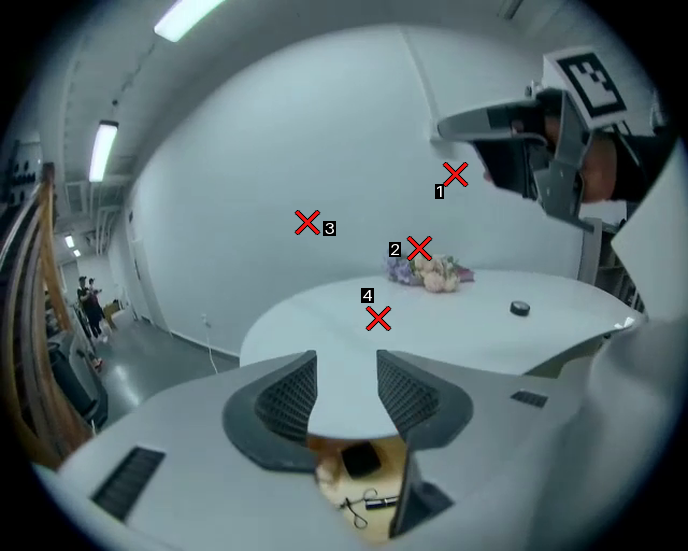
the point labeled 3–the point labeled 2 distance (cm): 49.7
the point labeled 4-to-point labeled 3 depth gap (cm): 33.3
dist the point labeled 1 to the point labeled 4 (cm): 63.6
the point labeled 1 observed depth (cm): 51.4
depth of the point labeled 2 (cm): 62.9
